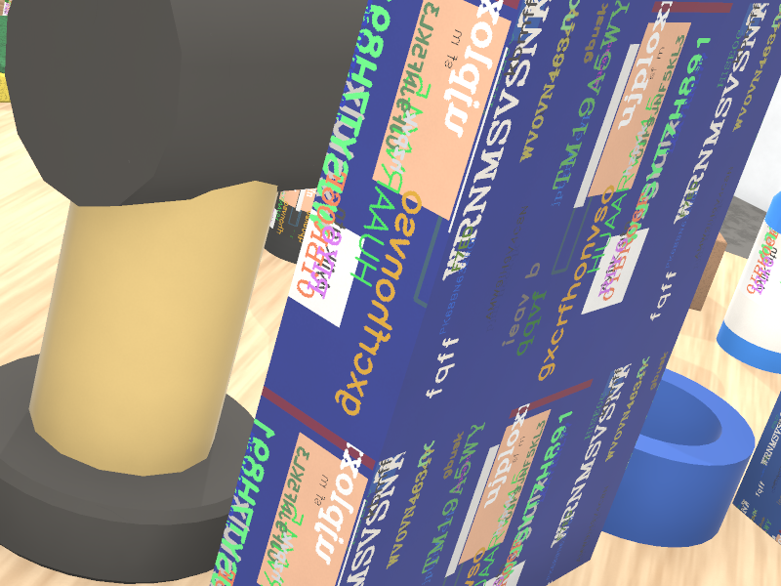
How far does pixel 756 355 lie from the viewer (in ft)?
3.11

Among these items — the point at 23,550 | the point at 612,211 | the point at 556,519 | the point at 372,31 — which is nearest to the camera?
the point at 372,31

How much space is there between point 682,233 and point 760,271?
385mm

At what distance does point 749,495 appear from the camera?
2.462 feet

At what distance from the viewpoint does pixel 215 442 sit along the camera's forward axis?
0.60 m

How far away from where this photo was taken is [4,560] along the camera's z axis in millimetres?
550

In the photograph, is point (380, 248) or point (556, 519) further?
point (556, 519)

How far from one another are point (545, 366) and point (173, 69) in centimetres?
17.4

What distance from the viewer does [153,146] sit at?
1.567ft

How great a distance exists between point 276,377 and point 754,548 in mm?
343

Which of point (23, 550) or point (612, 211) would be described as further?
point (23, 550)

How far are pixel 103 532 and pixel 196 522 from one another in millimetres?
36

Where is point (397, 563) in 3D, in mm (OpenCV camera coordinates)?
(3, 96, 507)

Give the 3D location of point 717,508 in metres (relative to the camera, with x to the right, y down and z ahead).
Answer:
(0.161, 0.106, 0.705)

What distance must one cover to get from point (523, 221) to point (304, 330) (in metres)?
0.08

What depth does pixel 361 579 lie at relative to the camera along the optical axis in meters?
0.49

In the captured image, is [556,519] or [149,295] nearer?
[149,295]

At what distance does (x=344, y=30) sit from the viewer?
0.52 meters

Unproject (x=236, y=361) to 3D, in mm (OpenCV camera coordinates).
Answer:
(-81, 36, 753)

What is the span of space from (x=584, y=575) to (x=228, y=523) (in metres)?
0.21

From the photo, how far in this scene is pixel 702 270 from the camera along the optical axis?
0.61m

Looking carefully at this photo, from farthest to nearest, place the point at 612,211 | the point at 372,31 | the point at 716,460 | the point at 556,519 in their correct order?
the point at 716,460
the point at 556,519
the point at 612,211
the point at 372,31

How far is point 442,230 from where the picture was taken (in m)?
0.43
